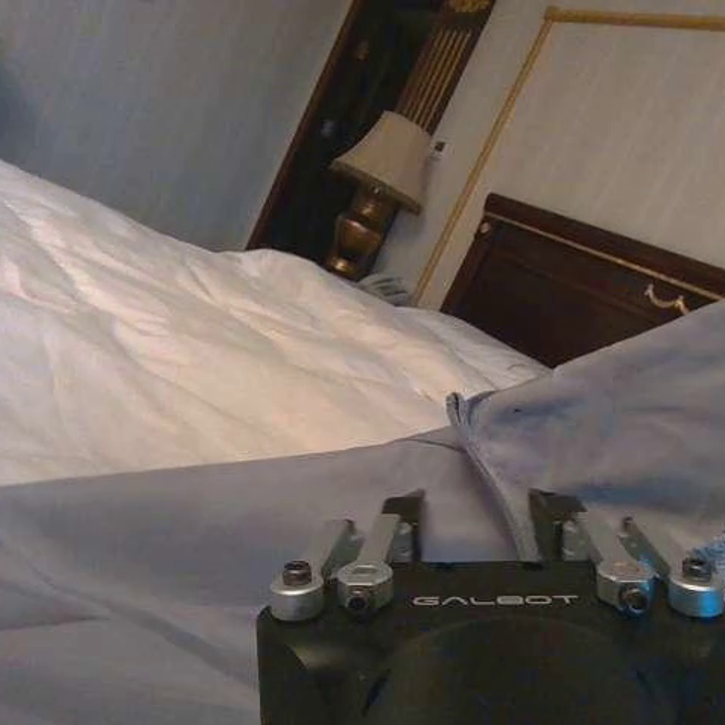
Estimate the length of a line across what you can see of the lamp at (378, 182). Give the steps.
Actual size ≈ 58.6 cm
Opposite edges: (334, 234), (424, 131)
Size in pixels = √((424 - 334)² + (234 - 131)²) = 137 px
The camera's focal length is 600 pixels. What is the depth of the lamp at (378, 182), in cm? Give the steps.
Depth = focal length × actual size / size in pixels = 600 × 58.6 / 137 = 256.6 cm
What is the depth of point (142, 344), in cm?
61.3
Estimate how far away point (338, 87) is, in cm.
353.9
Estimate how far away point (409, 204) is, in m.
2.616
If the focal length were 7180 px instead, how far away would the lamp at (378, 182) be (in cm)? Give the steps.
Depth = focal length × actual size / size in pixels = 7180 × 58.6 / 137 = 3071.2 cm
